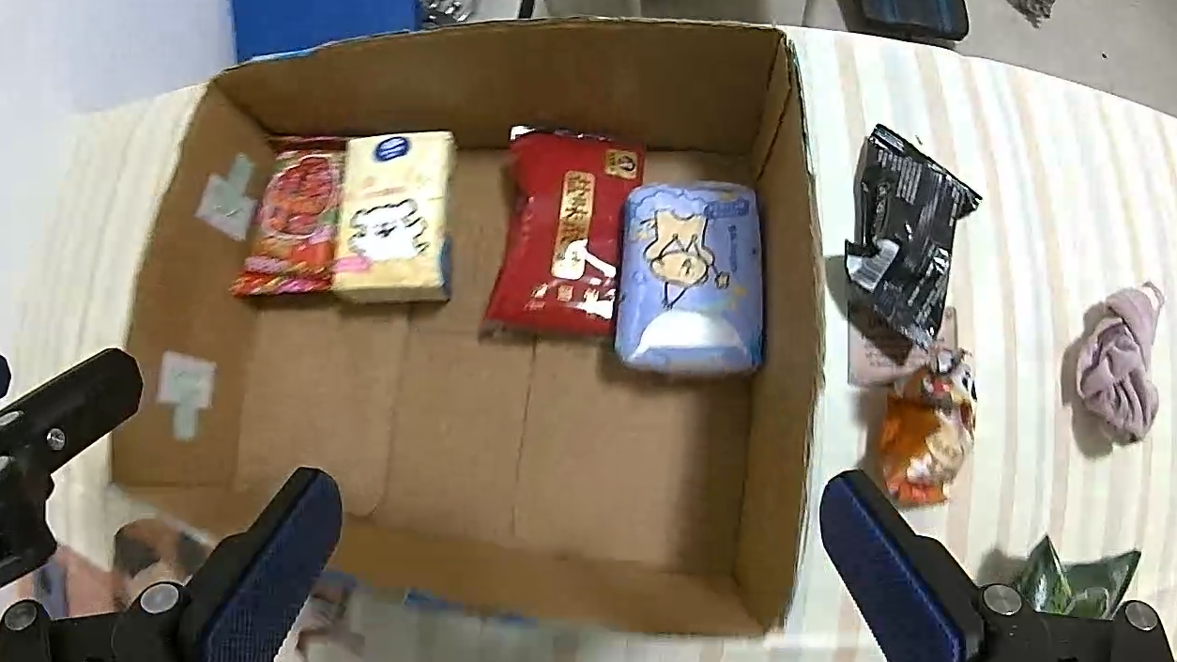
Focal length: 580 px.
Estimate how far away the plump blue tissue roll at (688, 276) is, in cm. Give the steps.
Actual size ≈ 9.8 cm
Opposite edges: (688, 184), (688, 377)
Apparent size = 377 - 184 = 193 px
Distance from the camera = focal length * actual size / apparent size = 580 * 9.8 / 193 = 29.5 cm
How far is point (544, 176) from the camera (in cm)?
30.1
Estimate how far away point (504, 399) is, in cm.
31.0
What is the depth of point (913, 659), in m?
0.066
